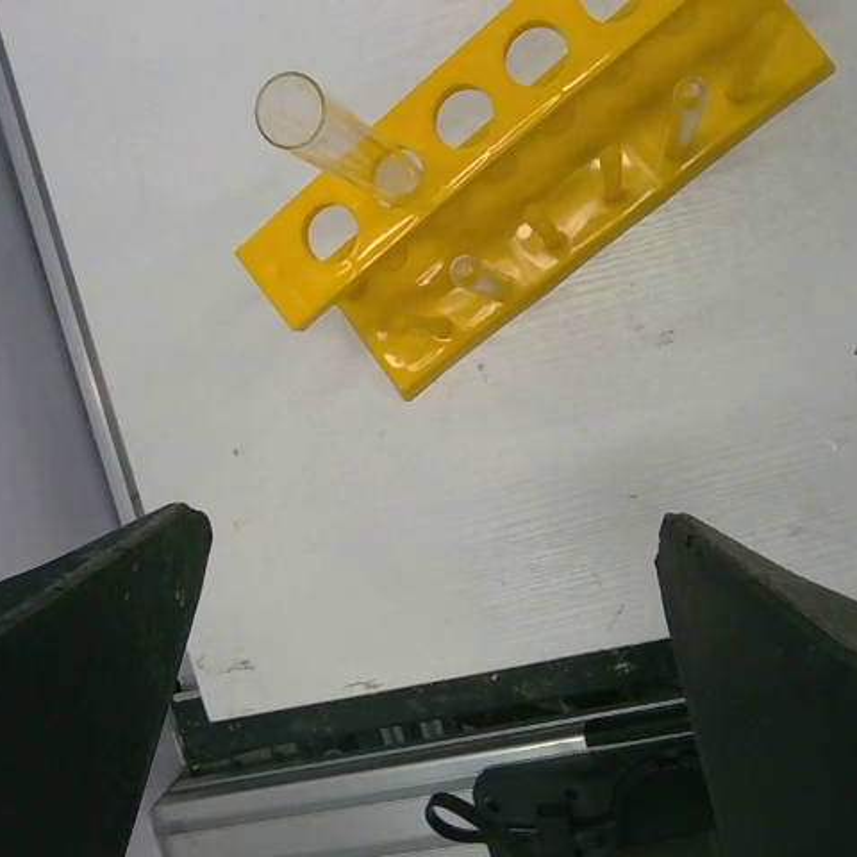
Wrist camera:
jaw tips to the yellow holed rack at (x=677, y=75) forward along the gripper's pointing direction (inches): 9.6
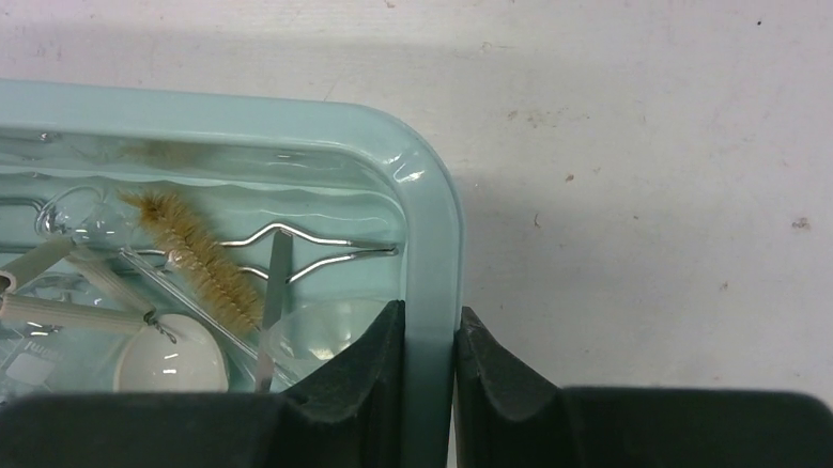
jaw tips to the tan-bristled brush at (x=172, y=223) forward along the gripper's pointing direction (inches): 3.5
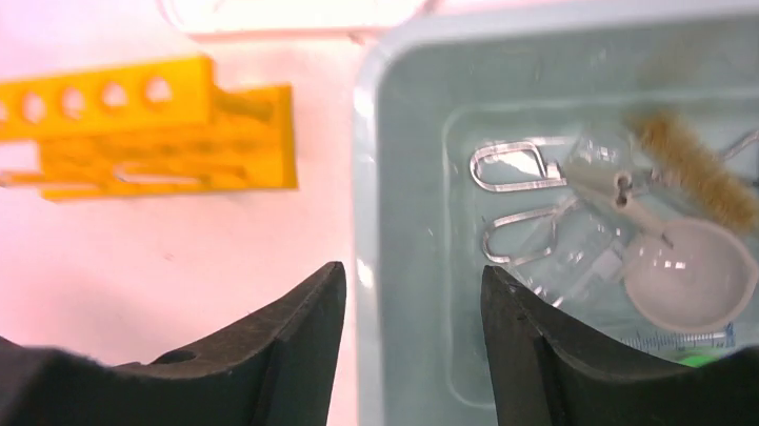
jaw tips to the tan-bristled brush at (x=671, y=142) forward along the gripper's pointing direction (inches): 5.2
